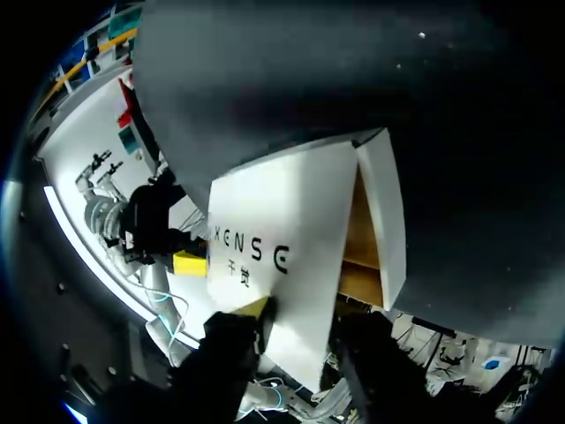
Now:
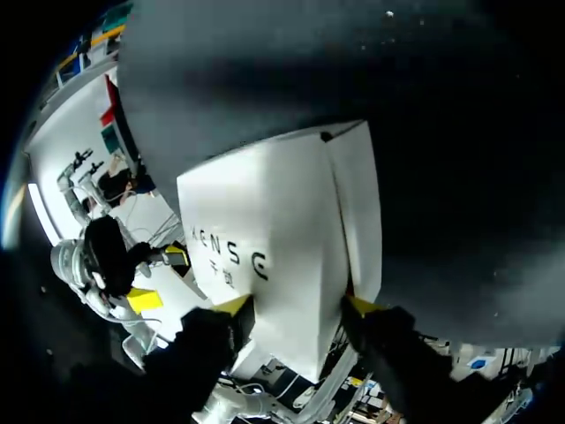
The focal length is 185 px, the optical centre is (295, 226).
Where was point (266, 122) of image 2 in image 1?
[307, 129]
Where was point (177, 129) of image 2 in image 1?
[208, 130]
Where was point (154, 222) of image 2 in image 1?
[176, 218]
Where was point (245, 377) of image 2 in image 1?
[264, 371]
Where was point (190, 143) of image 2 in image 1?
[222, 144]
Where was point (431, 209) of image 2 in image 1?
[453, 211]
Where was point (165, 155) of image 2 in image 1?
[193, 155]
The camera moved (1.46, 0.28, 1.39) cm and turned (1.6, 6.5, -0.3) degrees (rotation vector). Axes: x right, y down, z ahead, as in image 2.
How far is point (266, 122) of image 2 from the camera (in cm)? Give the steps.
Match in image 1: (307, 129)
Lens distortion: too large to triangulate
Depth by eye: about 10.9 cm
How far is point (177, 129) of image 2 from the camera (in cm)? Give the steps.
Match in image 1: (208, 130)
Lens distortion: too large to triangulate
Depth by eye: about 18.5 cm
